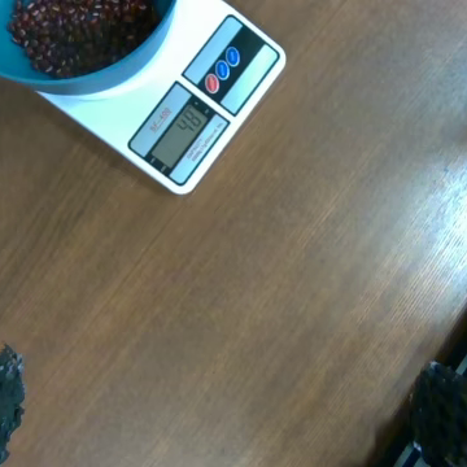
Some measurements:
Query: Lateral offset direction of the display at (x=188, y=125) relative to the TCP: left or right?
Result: left
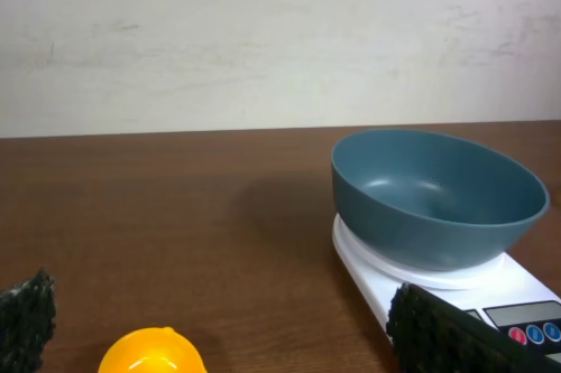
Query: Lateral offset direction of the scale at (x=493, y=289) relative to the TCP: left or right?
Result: right
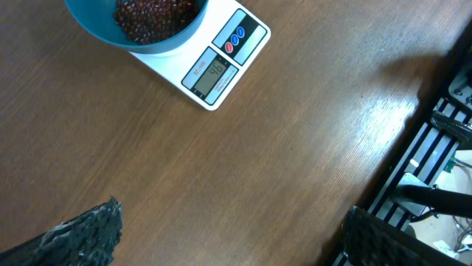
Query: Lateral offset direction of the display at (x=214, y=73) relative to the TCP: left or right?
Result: left
